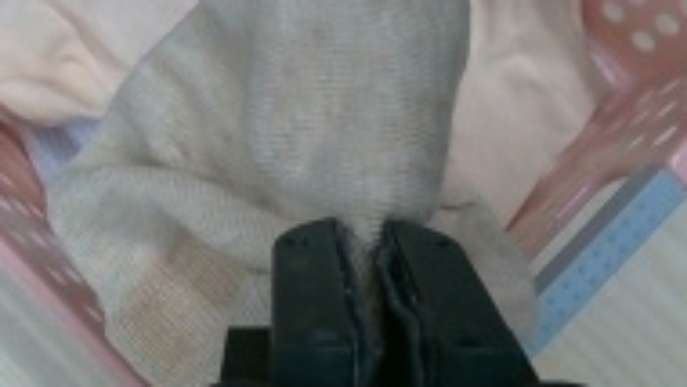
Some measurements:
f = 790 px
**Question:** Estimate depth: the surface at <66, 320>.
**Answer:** 7.7 in

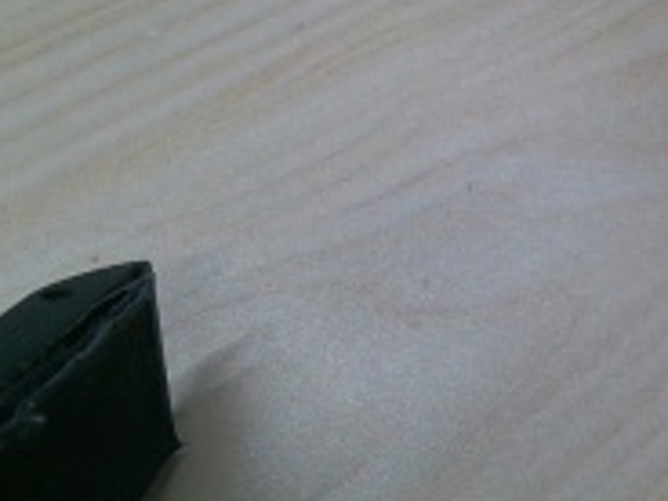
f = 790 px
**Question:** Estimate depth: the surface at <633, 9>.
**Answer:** 5.8 in

